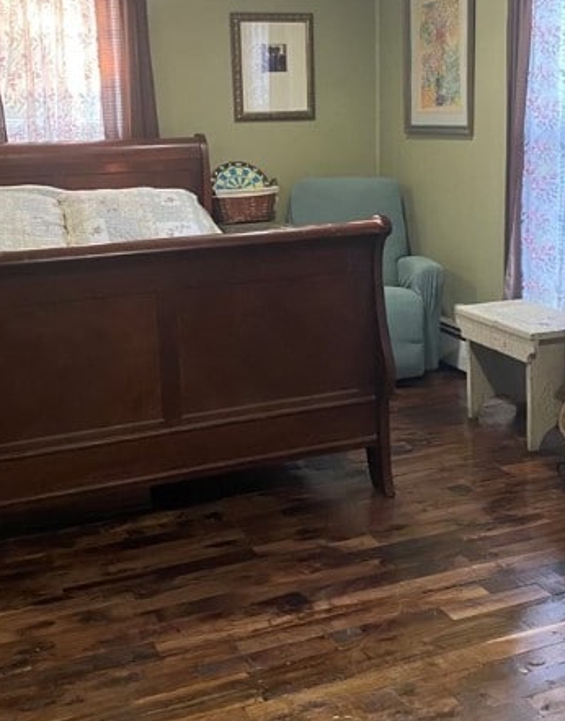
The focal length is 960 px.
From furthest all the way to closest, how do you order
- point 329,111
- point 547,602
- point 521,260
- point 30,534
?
1. point 329,111
2. point 521,260
3. point 30,534
4. point 547,602

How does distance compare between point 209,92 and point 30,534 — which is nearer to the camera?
point 30,534

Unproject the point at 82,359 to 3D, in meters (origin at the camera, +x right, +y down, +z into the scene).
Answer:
(-0.64, -0.01, 3.10)

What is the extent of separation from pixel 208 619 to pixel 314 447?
86 centimetres

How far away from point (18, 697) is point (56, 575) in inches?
24.2

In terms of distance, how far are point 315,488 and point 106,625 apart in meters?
1.11

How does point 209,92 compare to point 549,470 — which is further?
point 209,92

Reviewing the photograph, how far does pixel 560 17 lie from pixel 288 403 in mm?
2097

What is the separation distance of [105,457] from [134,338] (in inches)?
15.7

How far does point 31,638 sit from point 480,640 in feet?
3.96

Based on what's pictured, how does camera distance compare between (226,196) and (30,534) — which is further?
(226,196)

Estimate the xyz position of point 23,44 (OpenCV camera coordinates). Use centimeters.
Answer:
(-132, -161, 480)

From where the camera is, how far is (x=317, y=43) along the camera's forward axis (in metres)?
5.43

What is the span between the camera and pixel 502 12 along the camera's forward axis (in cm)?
441

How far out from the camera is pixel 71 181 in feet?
16.1

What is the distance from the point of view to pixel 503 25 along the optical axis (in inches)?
174

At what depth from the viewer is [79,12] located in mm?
4871

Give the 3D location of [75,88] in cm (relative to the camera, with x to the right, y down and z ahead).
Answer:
(-108, -143, 495)

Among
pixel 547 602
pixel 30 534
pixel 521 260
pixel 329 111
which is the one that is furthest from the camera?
pixel 329 111

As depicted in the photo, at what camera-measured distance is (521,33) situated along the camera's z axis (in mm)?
4186

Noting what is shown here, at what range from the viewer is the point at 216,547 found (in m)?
3.20

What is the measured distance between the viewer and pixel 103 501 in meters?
3.51

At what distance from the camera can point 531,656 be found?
2559 millimetres
